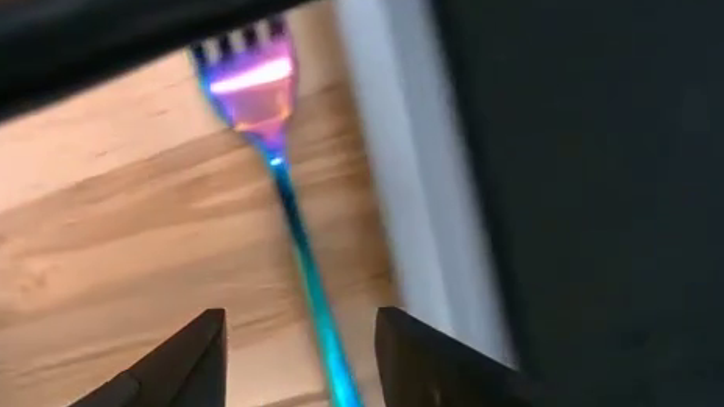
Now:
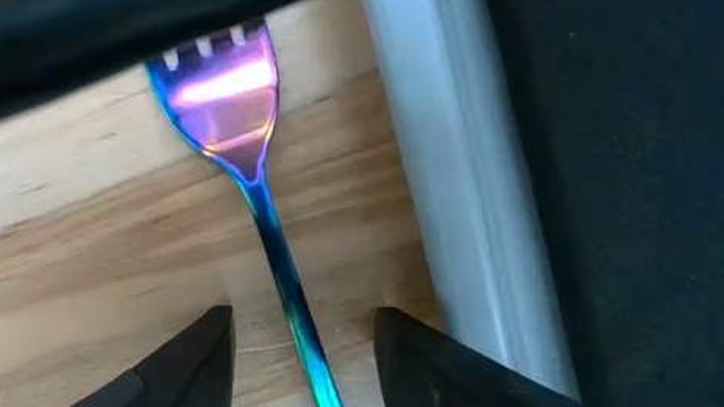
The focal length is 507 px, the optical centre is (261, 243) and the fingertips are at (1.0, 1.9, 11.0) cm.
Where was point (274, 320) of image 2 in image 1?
[285, 263]
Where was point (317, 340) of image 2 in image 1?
[315, 280]
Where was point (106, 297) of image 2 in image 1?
[158, 239]
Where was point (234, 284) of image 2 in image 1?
[255, 233]
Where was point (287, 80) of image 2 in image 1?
[301, 73]
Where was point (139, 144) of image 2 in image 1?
[186, 119]
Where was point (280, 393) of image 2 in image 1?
[287, 322]
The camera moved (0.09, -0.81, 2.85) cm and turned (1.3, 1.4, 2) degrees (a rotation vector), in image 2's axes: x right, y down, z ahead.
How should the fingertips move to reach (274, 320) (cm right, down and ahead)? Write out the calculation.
Same point in image 1: (285, 263)
Lens distortion: small
Without the rotation = (285, 263) rotated by (-1.3, -1.4, -2) degrees = (274, 274)
Shift in y = 274 - 320 = -46 px
Pixels from centre = 274 - 243 = 31 px
Depth = (focal length × move down - pixels from centre × move ahead) / shift = (507 × (-0.81) - 31 × 2.85) / (-46) = (-410.67 - 88.35) / (-46) = -499.02 / (-46) = 10.8 cm
Right of the camera = (x - centre x) × depth / focal length = (274 - 261) × 10.8 / 507 = 0.3 cm
Down from the camera = (y - centre y) × depth / focal length = (320 - 243) × 10.8 / 507 = 1.6 cm
Offset = (right, down, depth) - fingertips = (0.3, 1.6, 10.8) - (1.0, 1.9, 11.0) = (-0.7, -0.3, -0.2) cm
Between the fingers? yes
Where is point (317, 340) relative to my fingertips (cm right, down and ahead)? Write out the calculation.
Same point in image 1: (315, 280)
Lens distortion: small
Without the rotation = (315, 280) rotated by (-1.3, -1.4, -2) degrees = (304, 290)
Shift in y = 290 - 340 = -50 px
Pixels from centre = 290 - 243 = 47 px
Depth = (focal length × move down - pixels from centre × move ahead) / shift = (507 × (-0.81) - 47 × 2.85) / (-50) = (-410.67 - 133.95) / (-50) = -544.62 / (-50) = 10.9 cm
Right of the camera = (x - centre x) × depth / focal length = (317 - 261) × 10.9 / 507 = 1.2 cm
Down from the camera = (y - centre y) × depth / focal length = (340 - 243) × 10.9 / 507 = 2.1 cm
Offset = (right, down, depth) - fingertips = (1.2, 2.1, 10.9) - (1.0, 1.9, 11.0) = (0.2, 0.2, -0.1) cm
Between the fingers? yes
